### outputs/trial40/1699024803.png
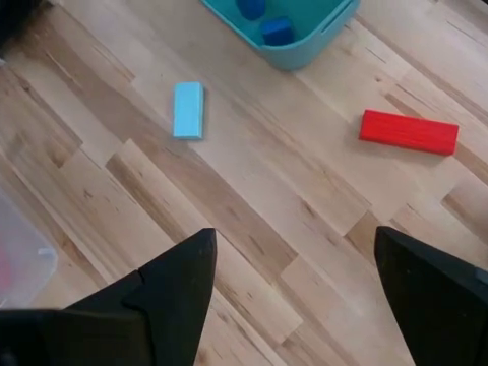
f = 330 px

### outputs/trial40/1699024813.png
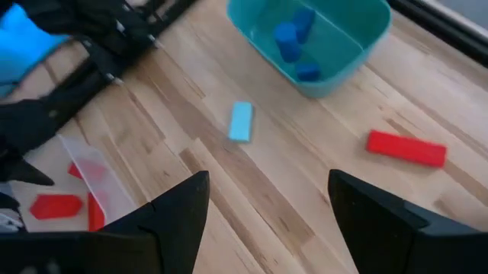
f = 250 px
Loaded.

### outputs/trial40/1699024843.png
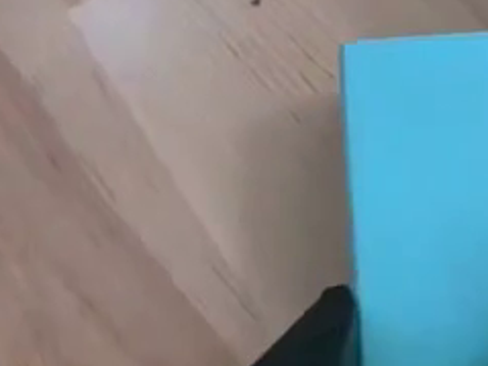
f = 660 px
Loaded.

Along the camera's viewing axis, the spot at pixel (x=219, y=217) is 12.0 cm out.
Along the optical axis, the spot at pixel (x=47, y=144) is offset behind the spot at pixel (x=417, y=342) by 4.2 cm.
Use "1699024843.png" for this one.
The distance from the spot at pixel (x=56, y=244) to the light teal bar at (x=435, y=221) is 6.9 cm.
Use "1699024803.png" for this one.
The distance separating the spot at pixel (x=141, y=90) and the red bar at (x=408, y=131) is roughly 29.9 cm.
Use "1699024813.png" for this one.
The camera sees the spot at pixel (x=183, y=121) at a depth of 43.0 cm.
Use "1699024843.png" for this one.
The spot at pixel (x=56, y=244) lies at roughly 12.7 cm from the camera.
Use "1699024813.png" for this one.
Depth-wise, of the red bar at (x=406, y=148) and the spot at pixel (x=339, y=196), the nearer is the spot at pixel (x=339, y=196).
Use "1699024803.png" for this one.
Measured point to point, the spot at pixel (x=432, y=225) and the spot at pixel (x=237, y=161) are 21.0 cm apart.
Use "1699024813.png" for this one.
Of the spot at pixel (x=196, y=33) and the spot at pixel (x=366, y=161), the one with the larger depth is the spot at pixel (x=196, y=33).
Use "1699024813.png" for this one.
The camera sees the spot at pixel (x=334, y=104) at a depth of 37.1 cm.
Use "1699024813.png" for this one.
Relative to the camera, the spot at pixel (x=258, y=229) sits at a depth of 35.7 cm.
